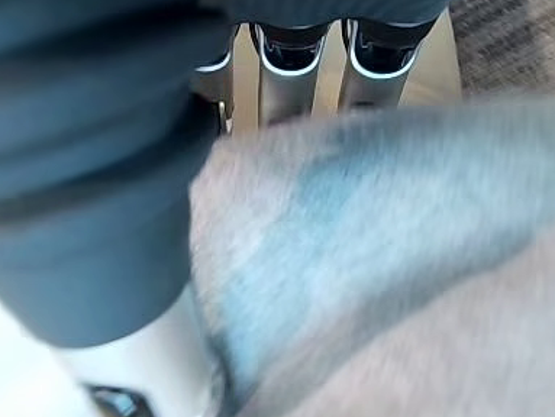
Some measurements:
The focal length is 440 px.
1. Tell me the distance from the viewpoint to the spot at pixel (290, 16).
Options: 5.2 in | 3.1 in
3.1 in
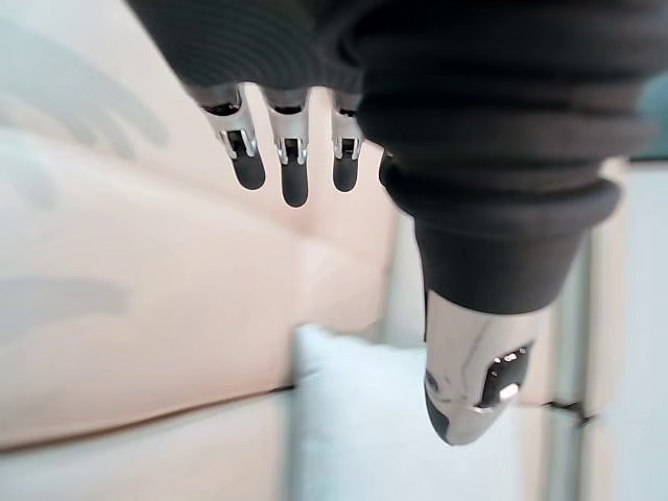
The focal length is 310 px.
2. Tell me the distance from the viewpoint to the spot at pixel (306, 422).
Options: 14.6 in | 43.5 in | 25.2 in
14.6 in
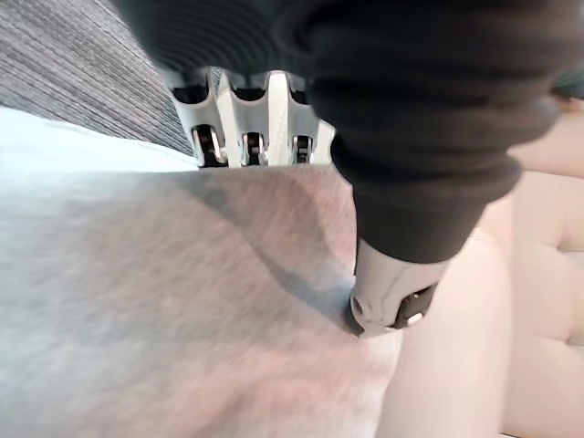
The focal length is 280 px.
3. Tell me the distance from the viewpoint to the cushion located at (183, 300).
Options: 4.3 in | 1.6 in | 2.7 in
4.3 in
